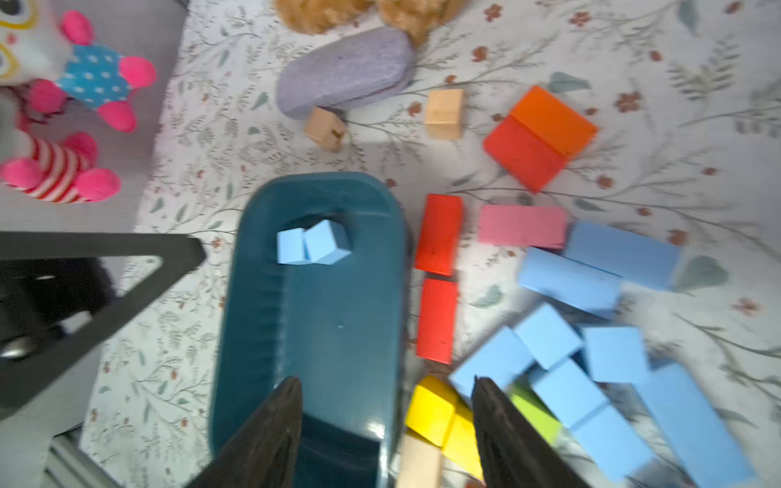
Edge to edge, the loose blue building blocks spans 3.0cm.
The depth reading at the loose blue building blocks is 18.5cm.
